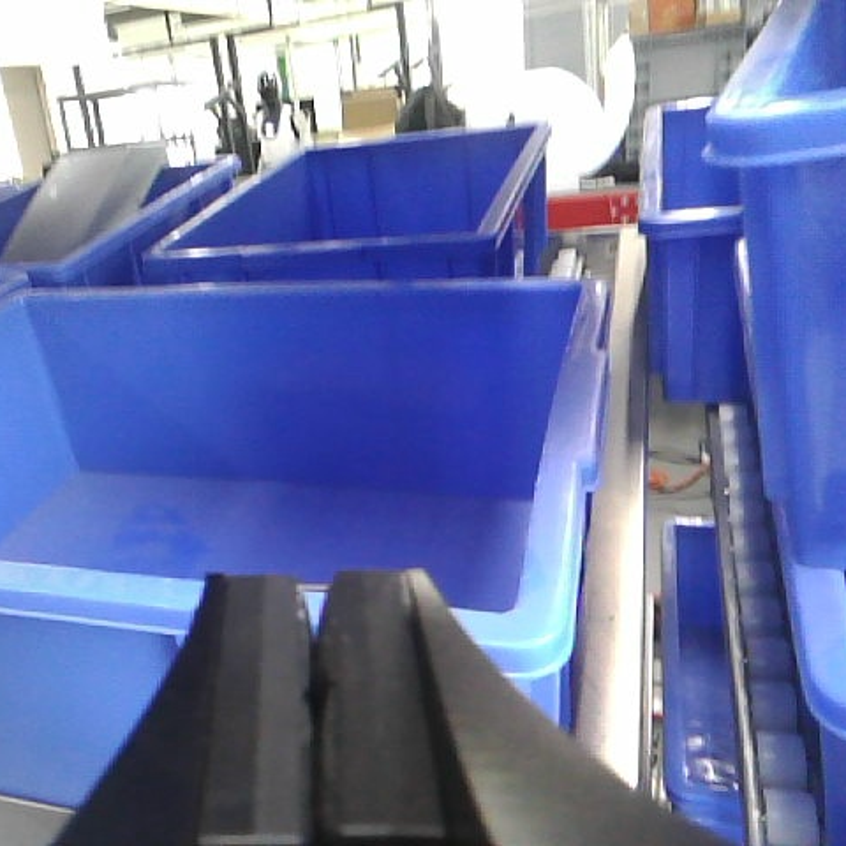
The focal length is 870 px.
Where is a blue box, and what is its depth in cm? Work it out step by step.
Pixel: (448, 203)
Edges: (203, 213), (544, 200)
Span in the image = √((544 - 203)² + (213 - 200)²) = 341 px
Actual span ≈ 40.2 cm
Depth = focal length × actual span / span in the image = 870 × 40.2 / 341 = 102.6 cm
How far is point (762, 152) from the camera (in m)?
0.27
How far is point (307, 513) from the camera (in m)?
0.65
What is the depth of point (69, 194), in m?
1.15
